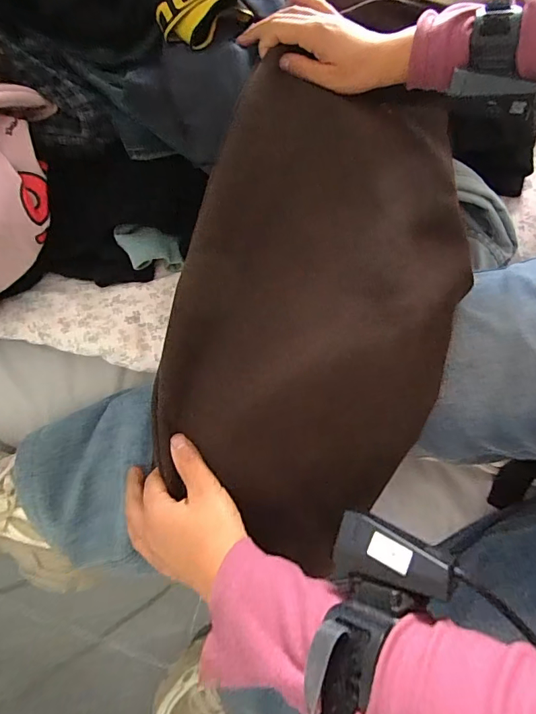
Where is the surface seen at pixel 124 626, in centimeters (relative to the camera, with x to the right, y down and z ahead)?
(-24.8, 46.1, 91.4)

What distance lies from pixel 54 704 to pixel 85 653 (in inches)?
3.04

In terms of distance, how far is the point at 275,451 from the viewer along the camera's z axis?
1.122ft

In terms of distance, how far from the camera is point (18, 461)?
46.4 cm

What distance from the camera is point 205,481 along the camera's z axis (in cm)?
36.6

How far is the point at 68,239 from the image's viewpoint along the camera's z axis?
1.663ft

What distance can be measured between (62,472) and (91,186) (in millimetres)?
309

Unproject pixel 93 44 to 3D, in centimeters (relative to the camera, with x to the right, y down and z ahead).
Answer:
(-18.3, -33.1, 39.7)

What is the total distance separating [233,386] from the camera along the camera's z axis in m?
0.348

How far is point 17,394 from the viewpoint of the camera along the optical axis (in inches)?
20.66

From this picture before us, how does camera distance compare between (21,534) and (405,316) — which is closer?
(405,316)

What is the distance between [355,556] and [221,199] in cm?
27.4

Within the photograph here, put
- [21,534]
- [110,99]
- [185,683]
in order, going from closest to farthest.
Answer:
[110,99], [21,534], [185,683]

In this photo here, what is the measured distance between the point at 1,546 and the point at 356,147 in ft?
1.817

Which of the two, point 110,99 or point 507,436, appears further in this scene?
point 110,99

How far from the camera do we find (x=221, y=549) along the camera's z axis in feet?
1.089

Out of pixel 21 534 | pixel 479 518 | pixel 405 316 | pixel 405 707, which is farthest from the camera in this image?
pixel 21 534

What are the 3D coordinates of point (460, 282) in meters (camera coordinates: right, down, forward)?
(0.150, -0.061, 0.307)

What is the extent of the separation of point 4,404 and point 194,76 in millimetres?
420

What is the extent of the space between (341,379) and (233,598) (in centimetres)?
15.1

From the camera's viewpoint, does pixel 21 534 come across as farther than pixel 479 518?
Yes

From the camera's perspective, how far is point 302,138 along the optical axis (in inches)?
13.90

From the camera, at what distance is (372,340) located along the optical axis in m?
0.315
